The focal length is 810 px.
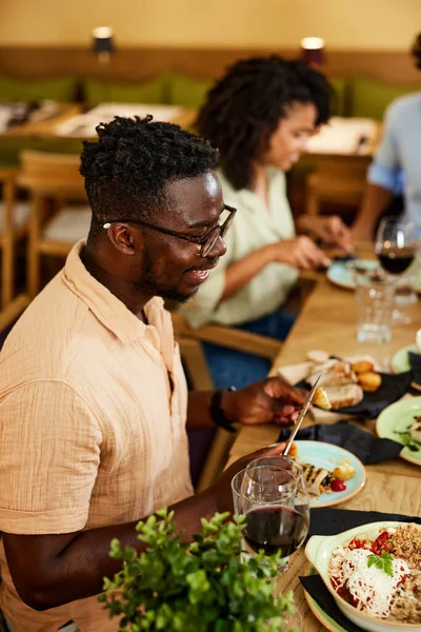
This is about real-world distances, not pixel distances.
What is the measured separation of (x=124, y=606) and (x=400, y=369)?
1.07 m

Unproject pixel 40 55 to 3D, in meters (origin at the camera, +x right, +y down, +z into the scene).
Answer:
(-1.23, -1.88, 5.87)

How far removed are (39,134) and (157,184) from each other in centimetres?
345

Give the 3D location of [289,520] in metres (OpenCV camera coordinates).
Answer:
(0.10, 0.27, 1.06)

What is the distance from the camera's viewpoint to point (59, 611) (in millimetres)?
1368

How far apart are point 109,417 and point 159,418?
0.51ft

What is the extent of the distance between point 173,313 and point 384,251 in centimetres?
66

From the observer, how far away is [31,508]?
3.77 ft

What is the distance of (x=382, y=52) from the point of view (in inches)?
209

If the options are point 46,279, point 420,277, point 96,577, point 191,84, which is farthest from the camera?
point 191,84

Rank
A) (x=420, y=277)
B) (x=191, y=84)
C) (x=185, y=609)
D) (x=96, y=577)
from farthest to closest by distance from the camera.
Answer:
(x=191, y=84) > (x=420, y=277) > (x=96, y=577) > (x=185, y=609)

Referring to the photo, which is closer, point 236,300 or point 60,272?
point 60,272

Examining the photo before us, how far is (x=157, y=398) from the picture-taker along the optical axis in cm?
139

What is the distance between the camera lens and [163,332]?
149 cm

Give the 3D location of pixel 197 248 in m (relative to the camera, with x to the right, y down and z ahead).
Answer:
(-0.02, -0.11, 1.30)

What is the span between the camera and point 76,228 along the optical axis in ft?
12.9

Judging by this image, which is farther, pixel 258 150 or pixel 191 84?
pixel 191 84

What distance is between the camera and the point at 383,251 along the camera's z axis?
217cm

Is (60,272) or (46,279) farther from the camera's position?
(46,279)

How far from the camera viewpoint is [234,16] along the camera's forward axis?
5.52 m

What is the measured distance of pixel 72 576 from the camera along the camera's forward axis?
3.81ft

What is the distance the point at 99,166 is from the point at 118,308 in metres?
0.23

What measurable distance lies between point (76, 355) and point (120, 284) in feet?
0.58
